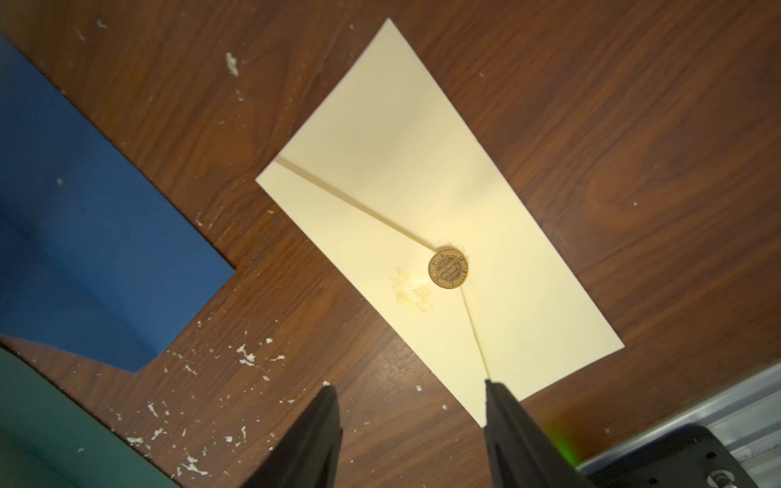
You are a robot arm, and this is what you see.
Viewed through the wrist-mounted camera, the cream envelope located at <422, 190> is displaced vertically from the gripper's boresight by 4 cm up.
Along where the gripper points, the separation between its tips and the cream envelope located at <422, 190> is 10 cm.
